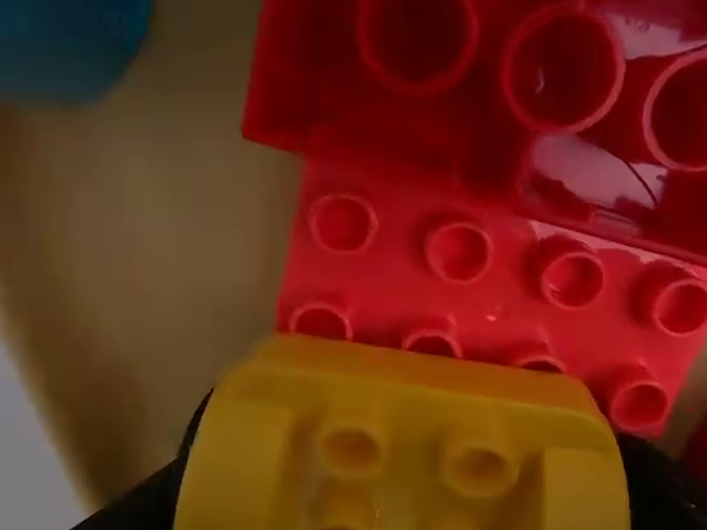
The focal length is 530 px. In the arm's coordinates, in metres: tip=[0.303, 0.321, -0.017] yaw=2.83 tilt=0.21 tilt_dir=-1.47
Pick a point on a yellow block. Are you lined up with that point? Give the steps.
Yellow block: at (405, 388)
Spot straight below the gripper: (418, 468)
Error right in the picture ≈ 0.001 m
Error up in the picture ≈ 0.028 m
Picture right, in the arm's axes = (cos(yaw), sin(yaw)) = (cos(2.83), sin(2.83)) = (-0.952, 0.307)
Picture up, in the arm's axes = (-sin(yaw), cos(yaw)) = (-0.307, -0.952)
Move = error right × picture right + error up × picture up = 0.001 × (-0.952, 0.307) + 0.028 × (-0.307, -0.952) = (-0.010, -0.026) m
Target = tip + move = (0.303, 0.321) + (-0.010, -0.026) = (0.293, 0.295) m
Distance to move = √((-0.010)² + (-0.026)²) = 0.028 m
Lined up (within 0.02 m)? 0.028 ≥ 0.02, so no
